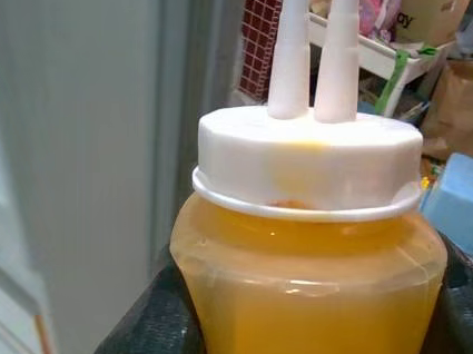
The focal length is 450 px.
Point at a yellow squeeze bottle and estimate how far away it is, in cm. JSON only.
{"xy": [306, 254], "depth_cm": 6.1}
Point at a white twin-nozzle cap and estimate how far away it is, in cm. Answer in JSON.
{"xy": [282, 159], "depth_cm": 5.9}
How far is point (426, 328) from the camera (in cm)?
7.1
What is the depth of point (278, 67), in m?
0.07
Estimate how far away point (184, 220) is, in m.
0.07
